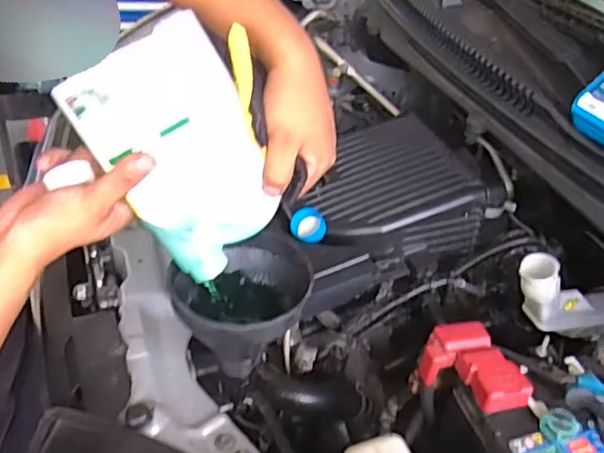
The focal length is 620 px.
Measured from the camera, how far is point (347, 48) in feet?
4.38

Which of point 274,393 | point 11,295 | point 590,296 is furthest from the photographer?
point 590,296

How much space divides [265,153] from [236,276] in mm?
166

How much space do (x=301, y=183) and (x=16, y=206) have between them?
23.6cm

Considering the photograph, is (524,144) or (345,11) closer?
(524,144)

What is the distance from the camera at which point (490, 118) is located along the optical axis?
0.81m

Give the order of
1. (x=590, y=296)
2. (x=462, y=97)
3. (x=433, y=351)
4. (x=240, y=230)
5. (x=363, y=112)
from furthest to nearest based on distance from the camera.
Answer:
(x=363, y=112) > (x=462, y=97) > (x=590, y=296) > (x=433, y=351) > (x=240, y=230)

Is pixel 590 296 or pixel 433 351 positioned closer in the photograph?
pixel 433 351

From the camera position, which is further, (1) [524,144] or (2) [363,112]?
(2) [363,112]

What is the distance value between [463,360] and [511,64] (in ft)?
1.34

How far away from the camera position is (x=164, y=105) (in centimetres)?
50.4

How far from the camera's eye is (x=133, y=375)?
0.63 meters

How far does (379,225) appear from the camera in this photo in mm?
794

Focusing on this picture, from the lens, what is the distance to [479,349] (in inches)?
24.73

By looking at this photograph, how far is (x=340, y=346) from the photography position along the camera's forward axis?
0.78 metres

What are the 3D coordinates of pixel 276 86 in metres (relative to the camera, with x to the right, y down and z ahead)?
(-0.021, -0.115, 0.512)

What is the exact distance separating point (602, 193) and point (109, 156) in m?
0.52

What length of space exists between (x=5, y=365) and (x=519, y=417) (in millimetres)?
543

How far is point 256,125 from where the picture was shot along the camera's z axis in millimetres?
516

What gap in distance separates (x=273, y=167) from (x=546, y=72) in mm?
482

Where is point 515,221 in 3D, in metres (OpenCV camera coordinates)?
(0.290, -0.007, 0.839)

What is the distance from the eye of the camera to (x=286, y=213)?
2.661 feet

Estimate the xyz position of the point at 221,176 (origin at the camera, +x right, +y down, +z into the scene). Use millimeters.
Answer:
(-70, -43, 539)
